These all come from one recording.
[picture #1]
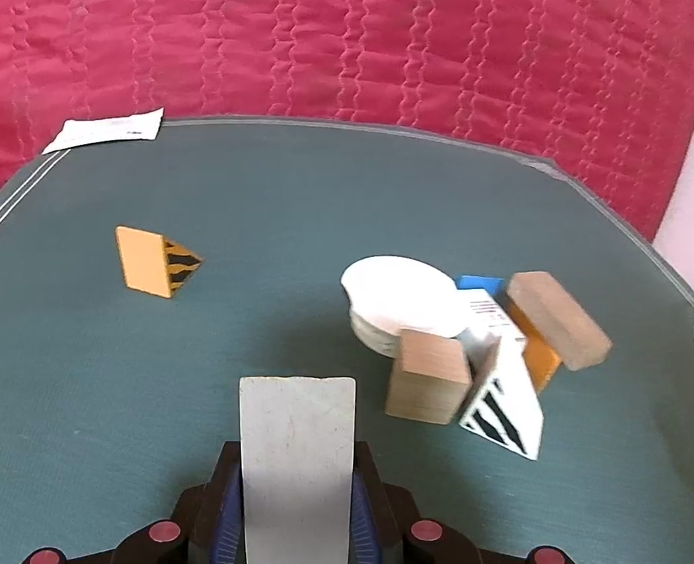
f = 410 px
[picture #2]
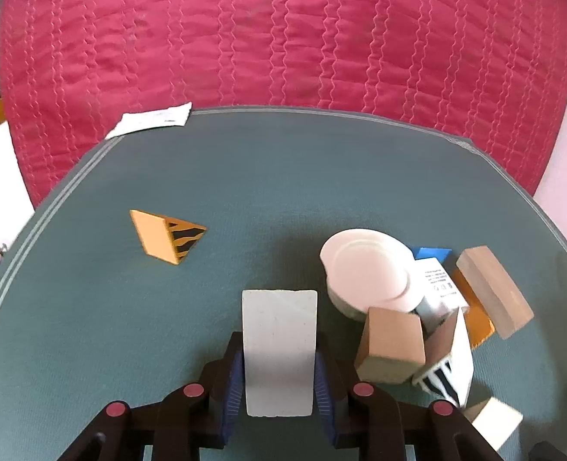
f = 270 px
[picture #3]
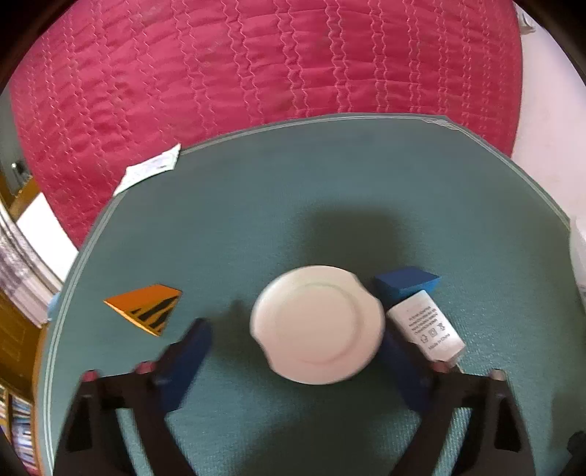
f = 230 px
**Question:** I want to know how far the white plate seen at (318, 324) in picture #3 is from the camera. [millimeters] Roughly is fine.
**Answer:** 108mm

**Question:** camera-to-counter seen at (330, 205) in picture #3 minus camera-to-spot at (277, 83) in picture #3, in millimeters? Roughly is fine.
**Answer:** -161mm

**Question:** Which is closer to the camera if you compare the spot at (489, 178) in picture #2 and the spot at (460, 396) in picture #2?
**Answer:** The spot at (460, 396) in picture #2

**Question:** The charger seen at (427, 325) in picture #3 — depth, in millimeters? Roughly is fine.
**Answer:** 99mm

